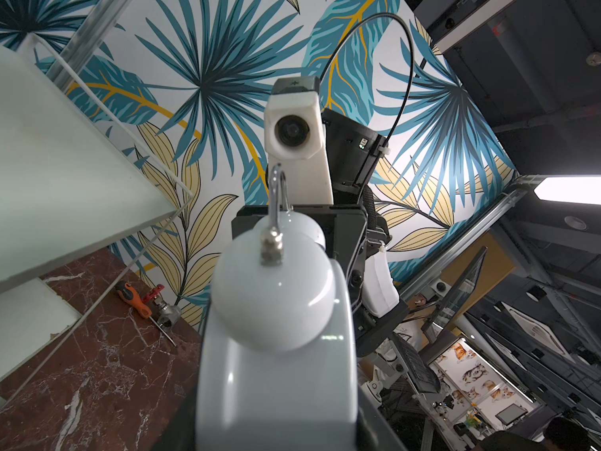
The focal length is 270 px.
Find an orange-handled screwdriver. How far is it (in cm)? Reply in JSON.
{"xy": [126, 293], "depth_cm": 61.3}
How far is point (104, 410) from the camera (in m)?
0.429
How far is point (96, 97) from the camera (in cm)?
64.9
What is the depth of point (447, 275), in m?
0.787
